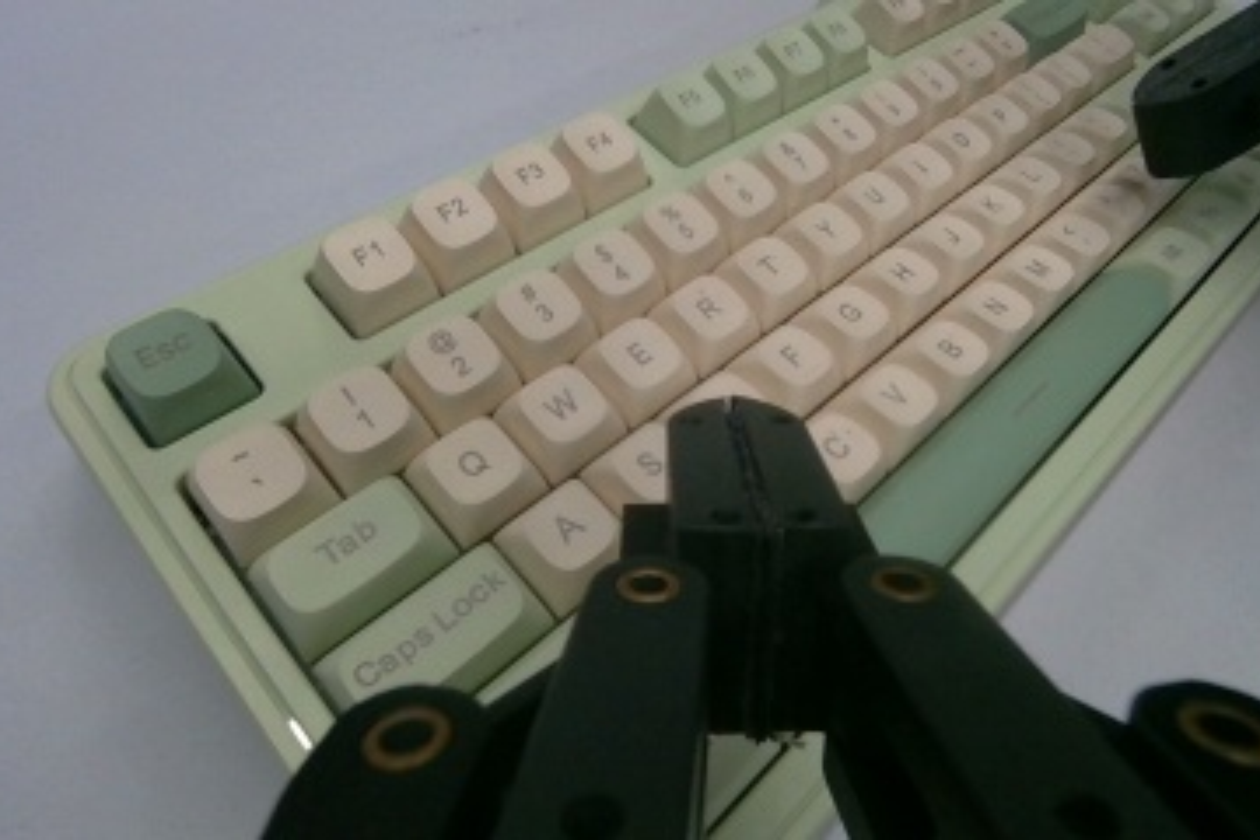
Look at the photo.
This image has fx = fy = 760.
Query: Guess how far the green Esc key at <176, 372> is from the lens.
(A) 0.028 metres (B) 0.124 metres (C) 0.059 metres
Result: B
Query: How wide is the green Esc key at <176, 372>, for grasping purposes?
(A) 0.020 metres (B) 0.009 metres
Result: A
